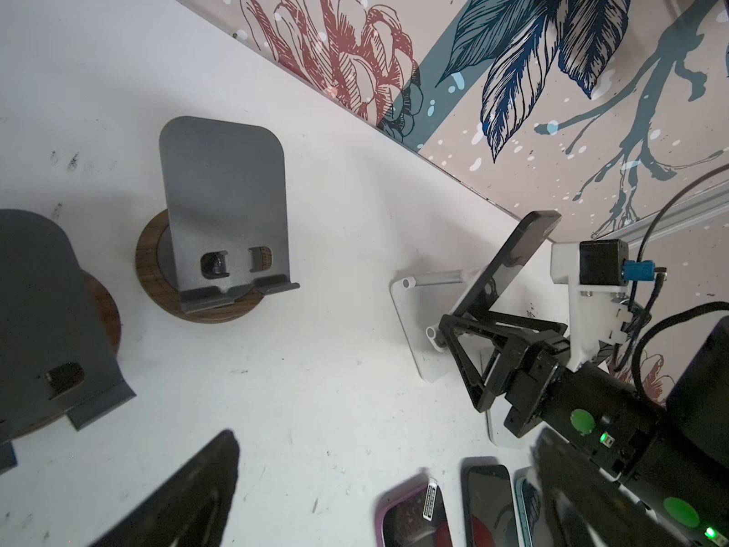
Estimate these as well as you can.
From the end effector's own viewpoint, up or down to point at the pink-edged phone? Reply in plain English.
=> Per the wrist feed, pointing the jaws at the pink-edged phone needs a move down.
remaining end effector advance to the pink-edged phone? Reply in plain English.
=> In the pointing direction, the distance still to close between the jaws and the pink-edged phone is 7.7 cm.
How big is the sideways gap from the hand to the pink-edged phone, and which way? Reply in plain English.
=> The left/right gap between the gripper fingers and the pink-edged phone measures 2.3 cm to the right.
